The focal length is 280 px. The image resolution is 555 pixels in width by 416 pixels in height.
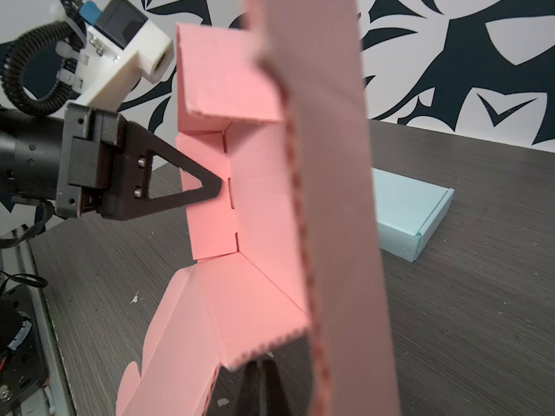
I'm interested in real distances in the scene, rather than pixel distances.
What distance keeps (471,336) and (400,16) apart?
0.560 m

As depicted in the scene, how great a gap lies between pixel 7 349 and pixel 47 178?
0.964ft

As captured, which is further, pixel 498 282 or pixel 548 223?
pixel 548 223

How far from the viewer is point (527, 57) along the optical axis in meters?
0.478

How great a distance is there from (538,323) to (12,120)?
1.531 ft

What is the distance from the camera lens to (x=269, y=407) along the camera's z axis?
0.069 m

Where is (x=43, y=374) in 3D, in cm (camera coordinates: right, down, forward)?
(-27.0, 18.0, 29.5)

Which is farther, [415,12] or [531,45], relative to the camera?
[415,12]

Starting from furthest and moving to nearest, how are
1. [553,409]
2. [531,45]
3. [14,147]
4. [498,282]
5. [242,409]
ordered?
[531,45] → [498,282] → [553,409] → [14,147] → [242,409]

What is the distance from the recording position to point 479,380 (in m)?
0.248

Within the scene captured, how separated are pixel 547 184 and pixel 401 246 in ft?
0.837

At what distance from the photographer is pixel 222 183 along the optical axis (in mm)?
232

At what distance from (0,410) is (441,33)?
0.829 m

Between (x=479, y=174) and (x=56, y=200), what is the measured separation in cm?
54.6

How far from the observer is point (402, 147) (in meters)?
0.555

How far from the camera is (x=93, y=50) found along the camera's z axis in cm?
19.5

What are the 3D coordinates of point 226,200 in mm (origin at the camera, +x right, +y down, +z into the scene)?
(-45, -6, 237)

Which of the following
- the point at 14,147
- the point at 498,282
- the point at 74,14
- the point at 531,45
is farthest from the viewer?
the point at 531,45

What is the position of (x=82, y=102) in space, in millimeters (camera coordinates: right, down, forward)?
(-132, -67, 180)

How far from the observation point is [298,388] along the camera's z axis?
0.260 meters

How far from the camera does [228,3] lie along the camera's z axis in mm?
733

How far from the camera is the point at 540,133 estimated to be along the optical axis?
0.507 metres

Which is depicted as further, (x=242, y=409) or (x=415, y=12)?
(x=415, y=12)
